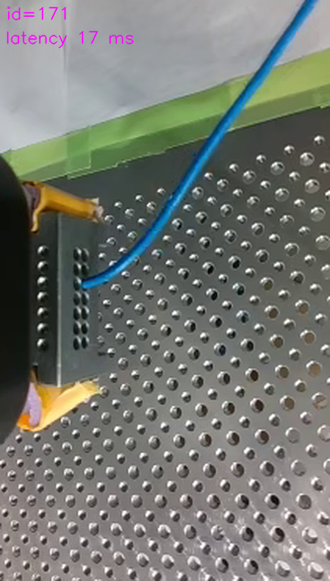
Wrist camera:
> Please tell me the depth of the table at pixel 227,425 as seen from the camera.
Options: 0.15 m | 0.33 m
0.33 m
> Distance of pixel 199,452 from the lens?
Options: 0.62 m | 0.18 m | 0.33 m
0.33 m
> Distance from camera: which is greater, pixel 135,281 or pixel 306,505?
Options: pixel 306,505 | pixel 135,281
pixel 135,281
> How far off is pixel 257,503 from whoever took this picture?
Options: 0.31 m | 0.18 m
0.31 m
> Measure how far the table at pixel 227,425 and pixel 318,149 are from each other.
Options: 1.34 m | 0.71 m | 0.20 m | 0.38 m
0.20 m
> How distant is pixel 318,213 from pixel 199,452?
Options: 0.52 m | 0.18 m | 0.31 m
0.18 m
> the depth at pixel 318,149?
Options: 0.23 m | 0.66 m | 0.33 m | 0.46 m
0.33 m
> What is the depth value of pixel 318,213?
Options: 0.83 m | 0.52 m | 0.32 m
0.32 m
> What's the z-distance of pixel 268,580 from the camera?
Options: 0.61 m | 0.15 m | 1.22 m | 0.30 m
0.30 m
